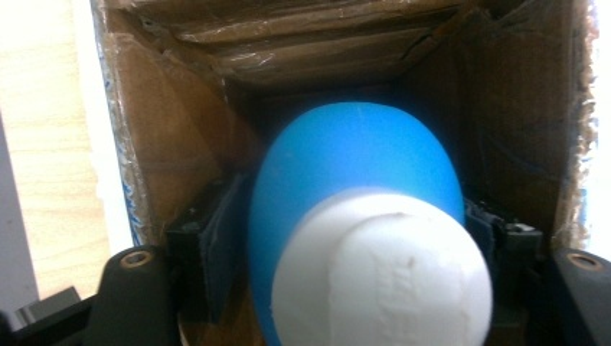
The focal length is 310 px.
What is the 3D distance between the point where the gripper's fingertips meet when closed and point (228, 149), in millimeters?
44

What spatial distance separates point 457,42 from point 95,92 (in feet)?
0.844

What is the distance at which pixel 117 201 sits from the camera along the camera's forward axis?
25.0 centimetres

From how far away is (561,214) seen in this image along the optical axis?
65 millimetres

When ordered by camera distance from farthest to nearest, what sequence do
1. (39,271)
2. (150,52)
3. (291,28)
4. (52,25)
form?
1. (39,271)
2. (52,25)
3. (291,28)
4. (150,52)

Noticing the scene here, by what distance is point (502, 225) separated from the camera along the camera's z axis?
0.222ft

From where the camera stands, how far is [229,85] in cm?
13.6

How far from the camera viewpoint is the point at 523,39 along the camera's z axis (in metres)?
0.077

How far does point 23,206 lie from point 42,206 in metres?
0.018

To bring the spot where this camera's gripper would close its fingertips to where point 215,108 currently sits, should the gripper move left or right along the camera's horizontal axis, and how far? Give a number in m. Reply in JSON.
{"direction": "left", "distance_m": 0.046}

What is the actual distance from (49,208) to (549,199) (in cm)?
33.9

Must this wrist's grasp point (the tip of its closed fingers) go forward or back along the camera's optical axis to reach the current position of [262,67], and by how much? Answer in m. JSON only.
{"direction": "forward", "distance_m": 0.021}

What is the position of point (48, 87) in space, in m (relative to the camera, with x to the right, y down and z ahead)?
(-0.212, -0.071, 0.255)

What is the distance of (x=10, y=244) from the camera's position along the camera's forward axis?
0.273 m

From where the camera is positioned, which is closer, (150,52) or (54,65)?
(150,52)

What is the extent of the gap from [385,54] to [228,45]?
0.062m

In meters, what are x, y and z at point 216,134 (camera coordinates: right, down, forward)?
(-0.033, -0.014, 0.116)

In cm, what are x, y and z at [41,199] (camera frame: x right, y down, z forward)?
(-22.7, 2.2, 26.6)

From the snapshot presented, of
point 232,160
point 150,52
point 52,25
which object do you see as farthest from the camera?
point 52,25

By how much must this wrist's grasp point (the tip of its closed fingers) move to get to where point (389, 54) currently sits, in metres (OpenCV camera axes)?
(0.025, -0.056, 0.014)

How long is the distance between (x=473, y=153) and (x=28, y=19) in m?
0.338

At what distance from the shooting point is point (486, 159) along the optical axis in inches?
3.24

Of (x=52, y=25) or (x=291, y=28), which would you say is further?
(x=52, y=25)

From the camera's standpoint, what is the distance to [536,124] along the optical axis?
76mm

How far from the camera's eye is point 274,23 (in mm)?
99

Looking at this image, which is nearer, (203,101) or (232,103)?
(203,101)

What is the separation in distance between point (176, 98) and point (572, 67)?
3.92 inches
